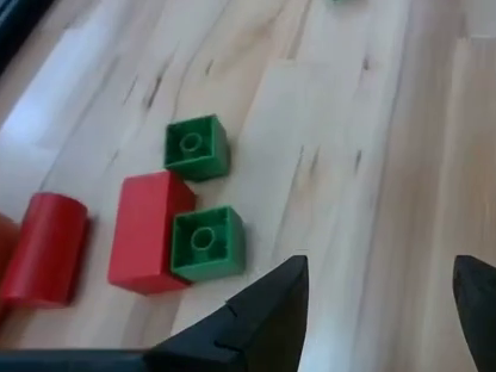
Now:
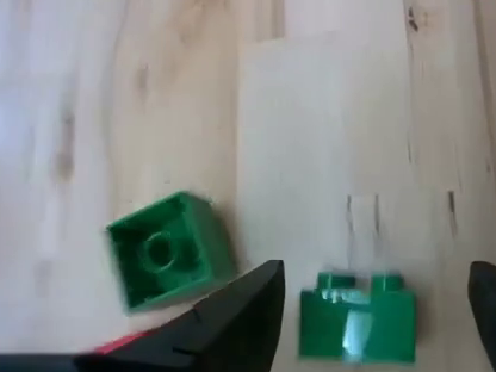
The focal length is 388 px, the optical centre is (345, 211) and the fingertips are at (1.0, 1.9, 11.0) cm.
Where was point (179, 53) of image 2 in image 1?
[233, 57]
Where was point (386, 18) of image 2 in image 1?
[353, 60]
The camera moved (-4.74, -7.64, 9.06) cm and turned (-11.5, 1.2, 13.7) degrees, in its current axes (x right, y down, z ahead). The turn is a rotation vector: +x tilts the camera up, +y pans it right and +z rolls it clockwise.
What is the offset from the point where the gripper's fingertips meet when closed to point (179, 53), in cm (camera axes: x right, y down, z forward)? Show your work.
Same point in image 1: (233, 57)
Lens distortion: small
With the camera's turn undone = (233, 57) rotated by (11.5, -1.2, -13.7) degrees = (165, -6)
Parallax in y = -6 − 53 = -59 px
Pixels from centre = -6 − 211 = -217 px
Depth = (focal length × move down − pixels from centre × move ahead) / parallax = (388 × (-7.64) − (-217) × 9.06) / (-59) = (-2964.32 − (-1966.02)) / (-59) = -998.3 / (-59) = 16.9 cm
Right of the camera = (x − centre x) × depth / focal length = (179 − 345) × 16.9 / 388 = -7.2 cm
Down from the camera = (y − centre y) × depth / focal length = (53 − 211) × 16.9 / 388 = -6.9 cm
Offset = (right, down, depth) − fingertips = (-7.2, -6.9, 16.9) − (1.0, 1.9, 11.0) = (-8.2, -8.8, 5.9) cm
Between the fingers? no
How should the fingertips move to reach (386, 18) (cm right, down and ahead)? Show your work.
Same point in image 1: (353, 60)
Lens distortion: small
With the camera's turn undone = (353, 60) rotated by (11.5, -1.2, -13.7) degrees = (295, -34)
Parallax in x = 295 − 386 = -91 px
Pixels from centre = 295 − 345 = -50 px
Depth = (focal length × move right − pixels from centre × move ahead) / parallax = (388 × (-4.74) − (-50) × 9.06) / (-91) = (-1839.12 − (-453)) / (-91) = -1386.12 / (-91) = 15.2 cm
Right of the camera = (x − centre x) × depth / focal length = (386 − 345) × 15.2 / 388 = 1.6 cm
Down from the camera = (y − centre y) × depth / focal length = (18 − 211) × 15.2 / 388 = -7.6 cm
Offset = (right, down, depth) − fingertips = (1.6, -7.6, 15.2) − (1.0, 1.9, 11.0) = (0.6, -9.5, 4.2) cm
Between the fingers? no
